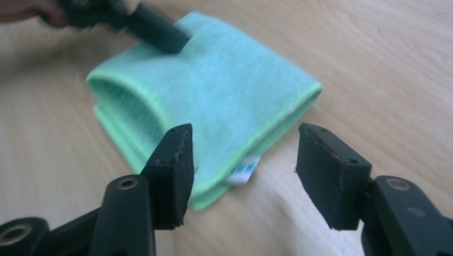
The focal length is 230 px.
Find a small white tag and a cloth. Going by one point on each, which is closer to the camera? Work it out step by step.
Small white tag: at (246, 171), depth ≈ 14.2 cm
Cloth: at (214, 91), depth ≈ 16.3 cm
Comparison: 14.2 < 16.3
Closer: small white tag
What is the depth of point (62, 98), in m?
0.21
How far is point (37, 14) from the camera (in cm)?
19.4
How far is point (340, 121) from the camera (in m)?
0.16
